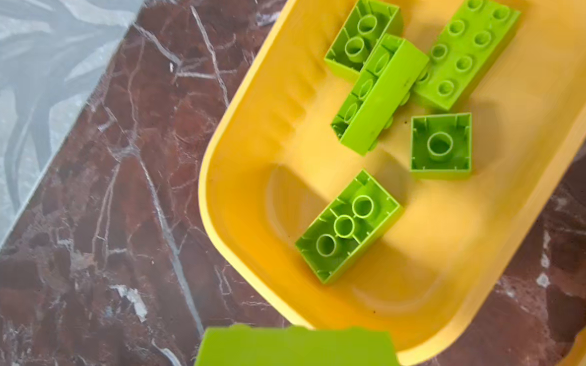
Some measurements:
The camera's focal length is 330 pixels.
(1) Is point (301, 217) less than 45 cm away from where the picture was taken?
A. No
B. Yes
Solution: B
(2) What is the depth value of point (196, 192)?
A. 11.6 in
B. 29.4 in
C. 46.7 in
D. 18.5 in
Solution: A
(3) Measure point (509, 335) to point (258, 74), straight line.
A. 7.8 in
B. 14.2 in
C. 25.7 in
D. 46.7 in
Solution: A
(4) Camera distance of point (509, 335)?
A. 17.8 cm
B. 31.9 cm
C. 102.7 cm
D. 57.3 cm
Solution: A
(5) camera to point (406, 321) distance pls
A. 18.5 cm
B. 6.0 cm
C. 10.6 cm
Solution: A
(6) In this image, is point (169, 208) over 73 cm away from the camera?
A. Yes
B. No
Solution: B
